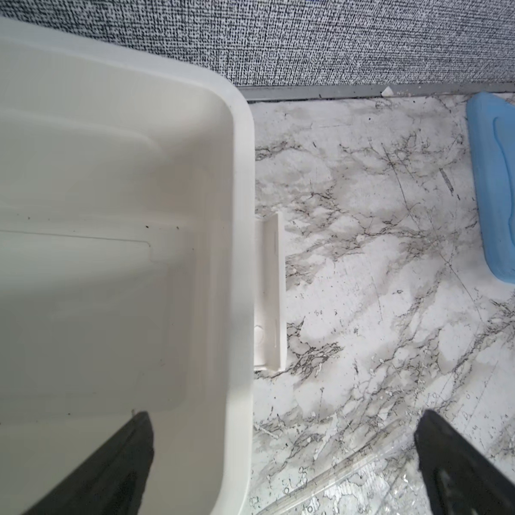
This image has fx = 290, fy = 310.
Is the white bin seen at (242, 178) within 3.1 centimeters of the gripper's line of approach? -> no
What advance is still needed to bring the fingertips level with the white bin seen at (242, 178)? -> Estimated 107 millimeters.
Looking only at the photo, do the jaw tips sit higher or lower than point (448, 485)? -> The jaw tips are higher in the photo.
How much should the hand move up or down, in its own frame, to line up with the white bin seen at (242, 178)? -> Move 55 millimeters up.
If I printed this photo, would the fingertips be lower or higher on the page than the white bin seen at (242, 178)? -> In the photo, the fingertips appear lower than the white bin seen at (242, 178).
